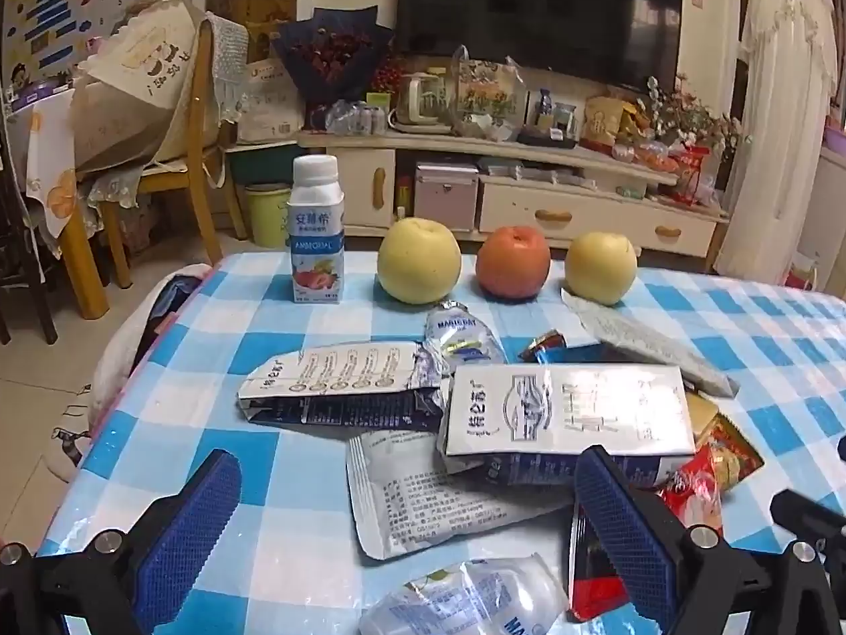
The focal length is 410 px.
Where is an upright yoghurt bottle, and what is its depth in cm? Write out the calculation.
Position in the image: (316, 228)
Edge pixels: (287, 228), (343, 228)
Size in the image = 343 - 287 = 56 px
Actual size: about 4.9 cm
Distance from the camera = focal length * actual size / size in the image = 410 * 4.9 / 56 = 35.9 cm
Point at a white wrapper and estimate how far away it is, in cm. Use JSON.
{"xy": [429, 504], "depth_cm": 19.9}
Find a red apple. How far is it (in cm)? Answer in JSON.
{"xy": [513, 261], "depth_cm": 37.7}
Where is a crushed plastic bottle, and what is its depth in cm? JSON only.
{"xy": [462, 624], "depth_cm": 14.5}
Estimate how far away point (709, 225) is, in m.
1.38
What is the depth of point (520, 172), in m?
1.37
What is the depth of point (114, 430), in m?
0.23
